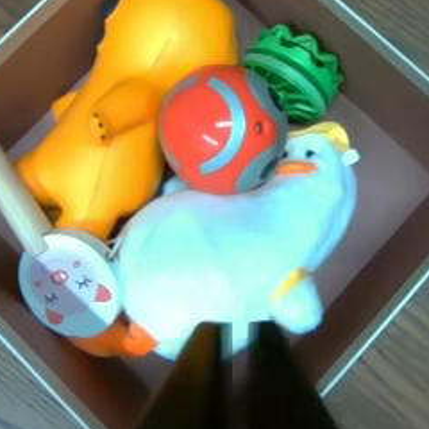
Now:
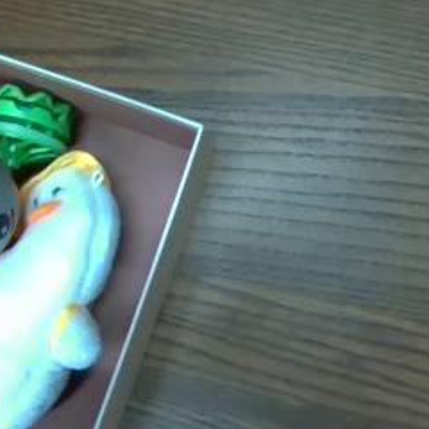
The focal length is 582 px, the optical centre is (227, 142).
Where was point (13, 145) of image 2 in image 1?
[283, 92]
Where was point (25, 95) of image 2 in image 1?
[318, 52]
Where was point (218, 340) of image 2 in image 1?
[377, 354]
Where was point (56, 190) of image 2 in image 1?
[309, 152]
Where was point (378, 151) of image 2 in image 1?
out of view
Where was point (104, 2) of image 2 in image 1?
out of view
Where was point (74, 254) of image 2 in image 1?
[319, 223]
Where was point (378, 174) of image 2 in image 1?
out of view
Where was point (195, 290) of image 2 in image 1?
hidden
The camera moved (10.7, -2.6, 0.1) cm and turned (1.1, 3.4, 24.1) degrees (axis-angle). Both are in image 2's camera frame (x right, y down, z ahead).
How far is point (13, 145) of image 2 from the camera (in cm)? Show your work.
Same point in image 1: (283, 92)
Lens distortion: small
Without the rotation = (283, 92) rotated by (-1.1, -3.4, -24.1) degrees = (226, 92)
Shift in x = 226 − 13 = 213 px
Pixels from centre = 226 − 227 = -1 px
Depth = (focal length × move right − pixels from centre × move ahead) / shift = (582 × 10.7 − (-1) × 0.1) / 213 = (6227.4 − (-0.1)) / 213 = 6227.5 / 213 = 29.2 cm
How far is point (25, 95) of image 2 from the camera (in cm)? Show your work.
Same point in image 1: (318, 52)
Lens distortion: small
Without the rotation = (318, 52) rotated by (-1.1, -3.4, -24.1) degrees = (242, 42)
Shift in x = 242 − 25 = 217 px
Pixels from centre = 242 − 227 = 15 px
Depth = (focal length × move right − pixels from centre × move ahead) / shift = (582 × 10.7 − 15 × 0.1) / 217 = (6227.4 − 1.5) / 217 = 6225.9 / 217 = 28.7 cm
